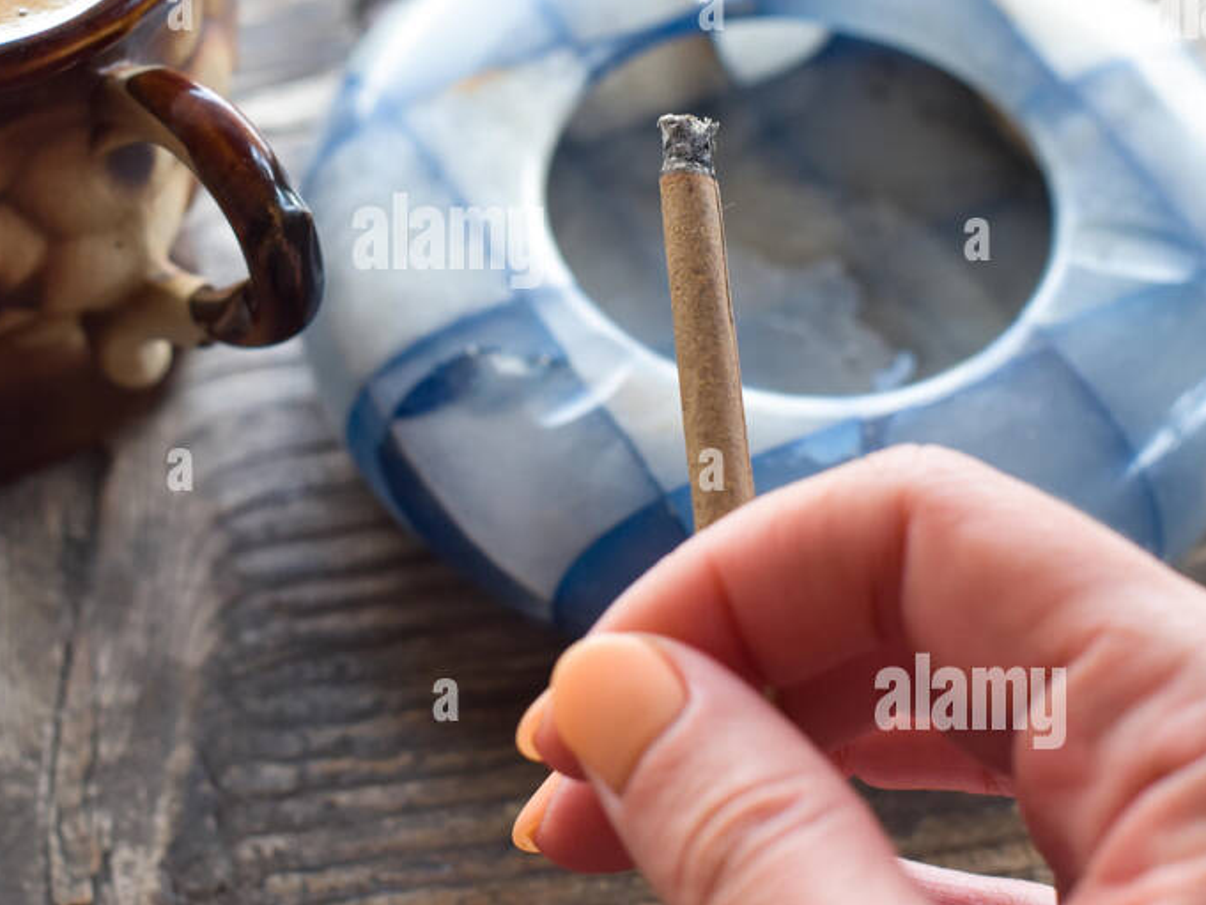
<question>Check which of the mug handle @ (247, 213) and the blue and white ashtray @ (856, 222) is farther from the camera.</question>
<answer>blue and white ashtray</answer>
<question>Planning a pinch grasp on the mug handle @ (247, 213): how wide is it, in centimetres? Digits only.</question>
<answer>2.7</answer>
